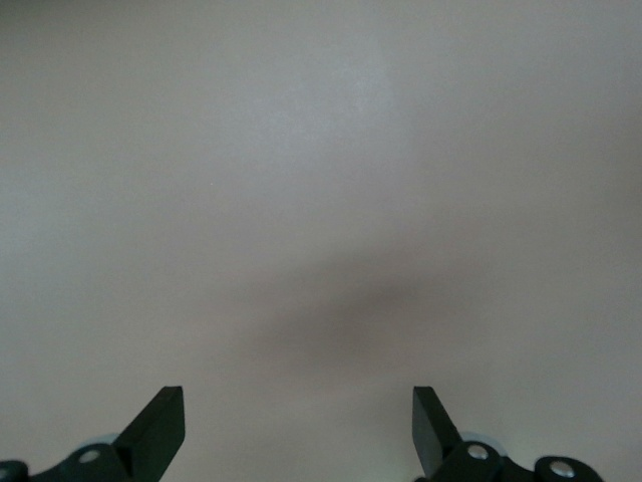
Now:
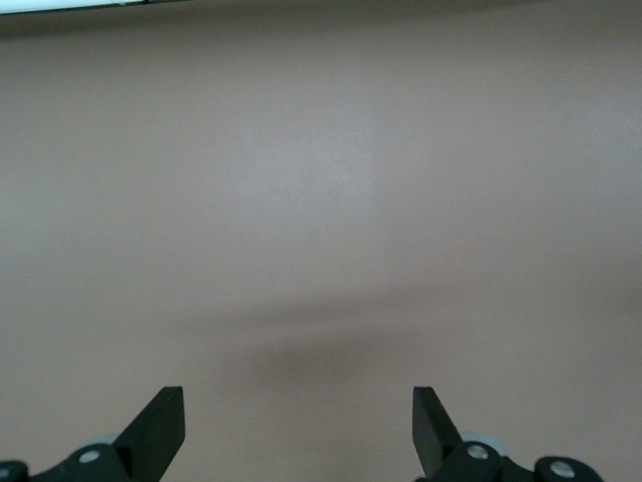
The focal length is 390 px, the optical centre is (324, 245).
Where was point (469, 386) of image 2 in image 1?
[530, 277]
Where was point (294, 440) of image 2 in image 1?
[351, 367]
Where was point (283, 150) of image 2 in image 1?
[274, 53]
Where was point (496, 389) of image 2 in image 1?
[560, 275]
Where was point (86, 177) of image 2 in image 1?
[69, 133]
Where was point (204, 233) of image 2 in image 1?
[208, 168]
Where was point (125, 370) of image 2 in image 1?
[163, 328]
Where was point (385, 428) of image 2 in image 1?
[445, 338]
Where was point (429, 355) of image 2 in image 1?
[481, 253]
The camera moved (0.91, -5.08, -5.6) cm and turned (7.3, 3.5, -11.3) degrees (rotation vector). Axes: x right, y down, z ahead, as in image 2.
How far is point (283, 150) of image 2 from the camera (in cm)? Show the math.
Match in image 1: (274, 53)
Lens distortion: small
Without the rotation = (274, 53) rotated by (-7.3, -3.5, 11.3) degrees = (285, 102)
Shift in y = 102 − 150 = -48 px
Pixels from centre = 102 − 245 = -143 px
Depth = (focal length × move down − pixels from centre × move ahead) ÷ shift = (390 × (-5.08) − (-143) × (-5.6)) ÷ (-48) = (-1981.2 − 800.8) ÷ (-48) = -2782 ÷ (-48) = 58.0 cm
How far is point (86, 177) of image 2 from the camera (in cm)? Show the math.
Match in image 1: (69, 133)
Lens distortion: small
Without the rotation = (69, 133) rotated by (-7.3, -3.5, 11.3) degrees = (67, 132)
Shift in y = 132 − 177 = -45 px
Pixels from centre = 132 − 245 = -113 px
Depth = (focal length × move down − pixels from centre × move ahead) ÷ shift = (390 × (-5.08) − (-113) × (-5.6)) ÷ (-45) = (-1981.2 − 632.8) ÷ (-45) = -2614 ÷ (-45) = 58.1 cm
